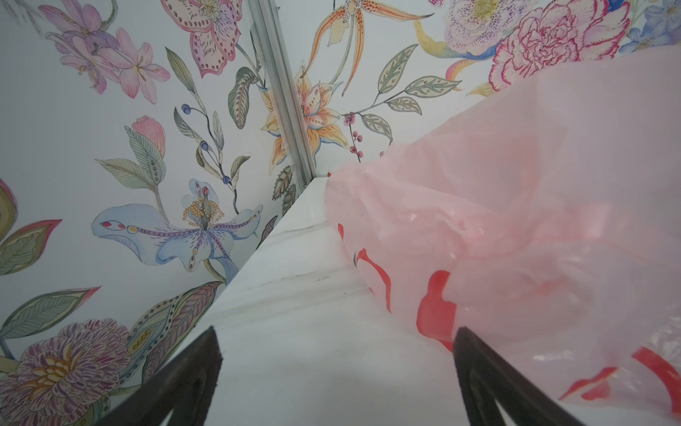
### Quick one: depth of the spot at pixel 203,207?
Close to 34.2 cm.

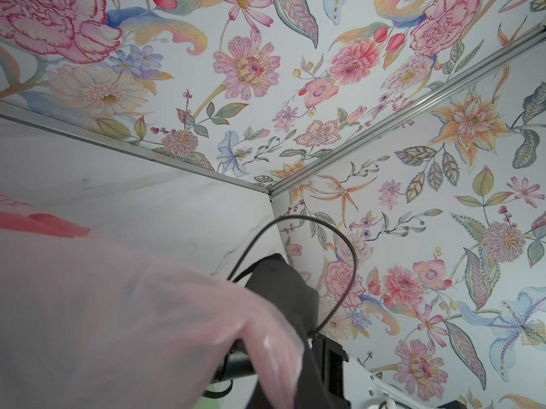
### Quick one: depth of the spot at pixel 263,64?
Close to 48.2 cm.

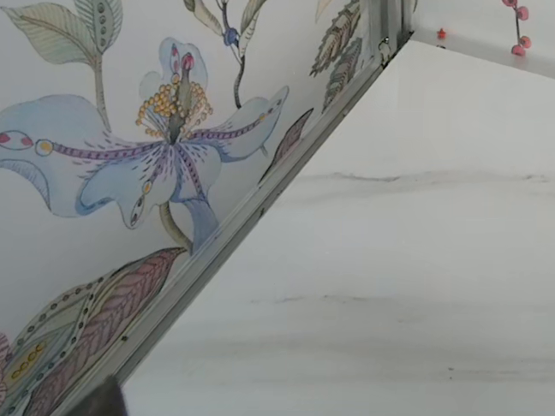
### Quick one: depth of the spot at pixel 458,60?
Close to 50.0 cm.

